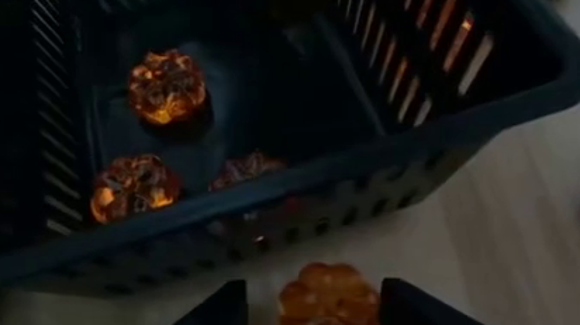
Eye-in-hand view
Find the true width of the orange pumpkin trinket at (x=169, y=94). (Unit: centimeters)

Somewhere near 2.3 cm.

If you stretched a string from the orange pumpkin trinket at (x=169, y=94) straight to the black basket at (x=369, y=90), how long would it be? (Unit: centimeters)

About 5.9 cm.

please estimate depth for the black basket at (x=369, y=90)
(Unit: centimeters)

Maybe 13.3 cm.

